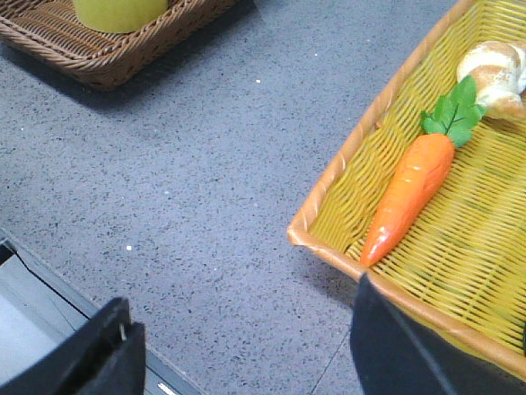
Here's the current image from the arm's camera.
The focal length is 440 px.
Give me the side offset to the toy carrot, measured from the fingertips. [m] 0.146 meters to the right
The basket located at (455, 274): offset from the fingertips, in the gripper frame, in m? 0.163 meters to the right, 0.098 meters down, 0.204 meters forward
